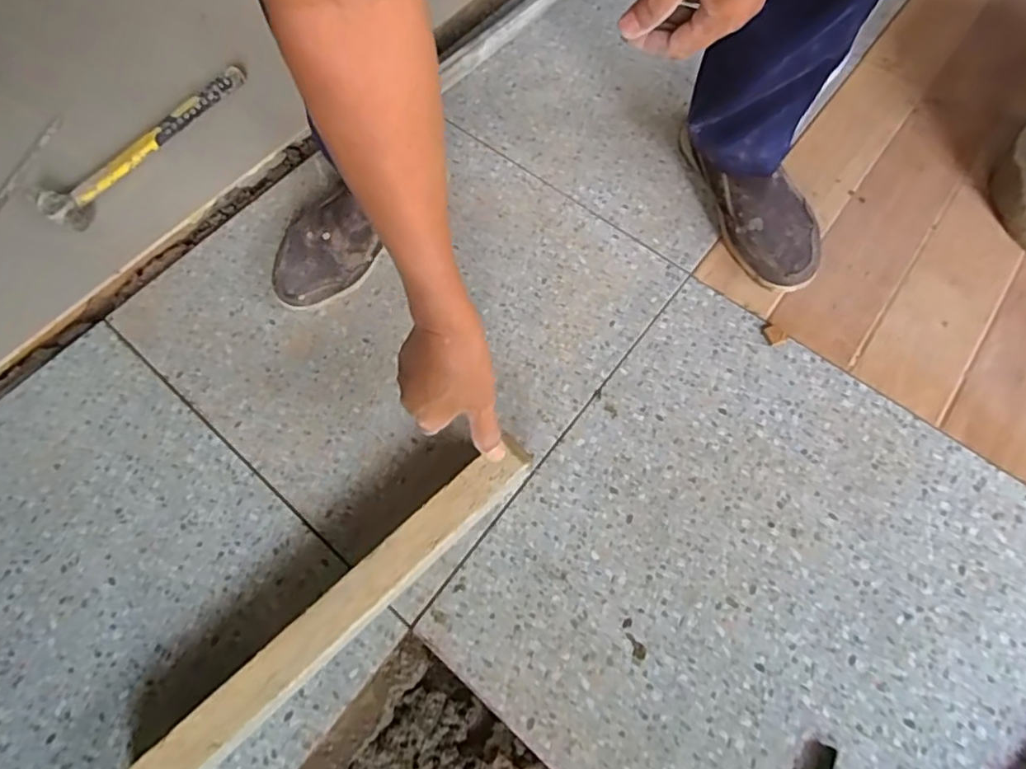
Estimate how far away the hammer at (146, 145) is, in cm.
80.9
